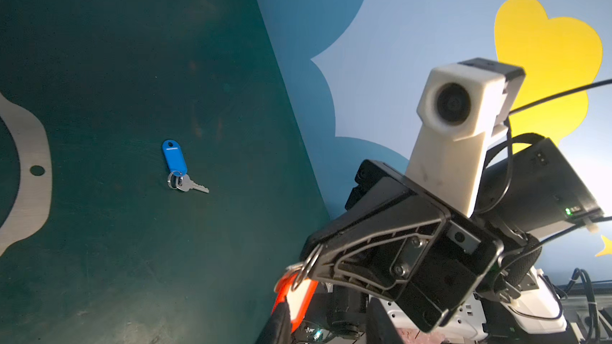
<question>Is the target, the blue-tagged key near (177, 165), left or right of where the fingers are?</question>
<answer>left</answer>
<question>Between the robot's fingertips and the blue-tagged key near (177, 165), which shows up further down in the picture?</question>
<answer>the robot's fingertips</answer>
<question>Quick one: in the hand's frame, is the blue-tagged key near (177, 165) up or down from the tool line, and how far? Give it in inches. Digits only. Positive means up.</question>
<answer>-1.9</answer>
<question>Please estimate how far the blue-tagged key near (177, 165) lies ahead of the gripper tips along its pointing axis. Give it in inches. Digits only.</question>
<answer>9.1</answer>
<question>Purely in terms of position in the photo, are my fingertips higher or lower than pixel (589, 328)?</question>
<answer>higher</answer>
